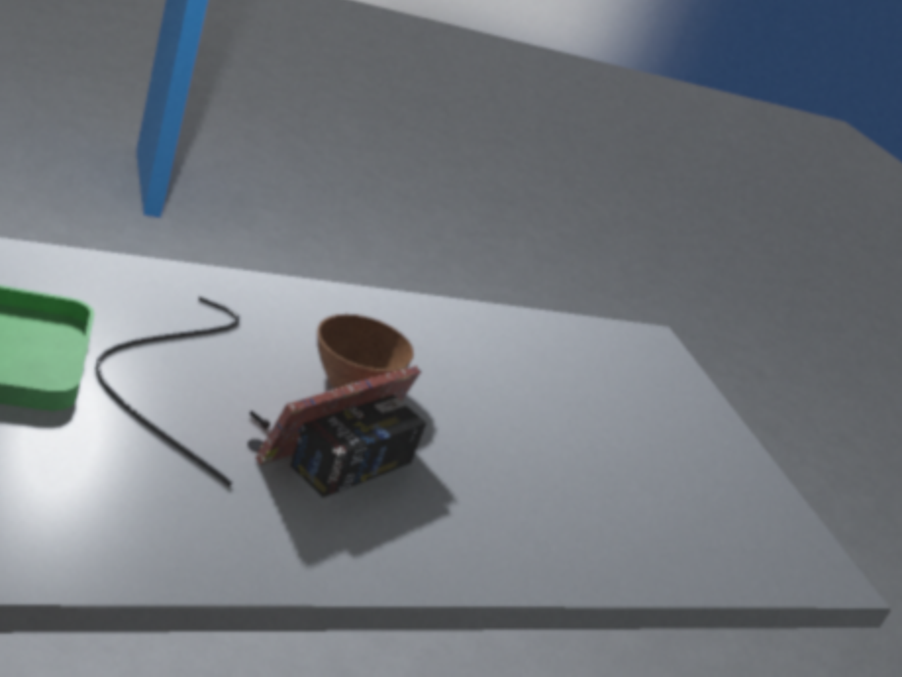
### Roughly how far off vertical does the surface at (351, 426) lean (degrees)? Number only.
90

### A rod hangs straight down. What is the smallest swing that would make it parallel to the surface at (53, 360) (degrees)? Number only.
90

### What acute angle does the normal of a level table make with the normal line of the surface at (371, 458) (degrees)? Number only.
90

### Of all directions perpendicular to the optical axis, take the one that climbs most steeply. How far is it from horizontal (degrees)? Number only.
61

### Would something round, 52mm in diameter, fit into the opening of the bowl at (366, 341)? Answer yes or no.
yes

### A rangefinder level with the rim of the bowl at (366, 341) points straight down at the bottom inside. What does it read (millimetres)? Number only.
52

